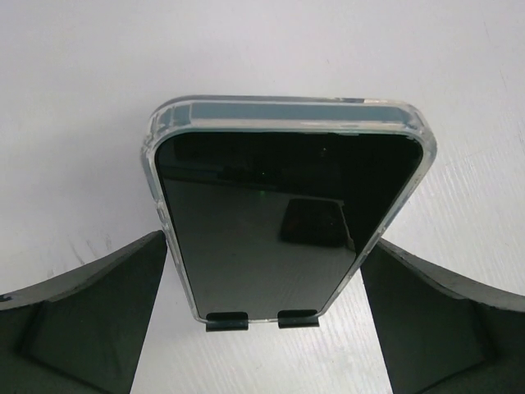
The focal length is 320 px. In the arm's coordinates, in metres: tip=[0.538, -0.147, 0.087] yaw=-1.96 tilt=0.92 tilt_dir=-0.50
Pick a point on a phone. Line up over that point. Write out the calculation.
Phone: pixel (277, 190)
Spot straight below the gripper: (260, 239)
Gap right in the image ~ -0.003 m
Gap up in the image ~ 0.018 m
Image right, in the arm's axes = (cos(yaw), sin(yaw)) = (cos(-1.96), sin(-1.96)) = (-0.379, -0.925)
Image up, in the arm's axes = (-sin(yaw), cos(yaw)) = (0.925, -0.379)
Move = gap right * image right + gap up * image up = -0.003 * (-0.379, -0.925) + 0.018 * (0.925, -0.379) = (0.018, -0.004) m
Target = tip + move = (0.538, -0.147) + (0.018, -0.004) = (0.556, -0.151) m
Distance to move = sqrt(0.018**2 + (-0.004)**2) = 0.018 m
Lined up to begin with (within 0.02 m)? 0.018 < 0.02, so yes
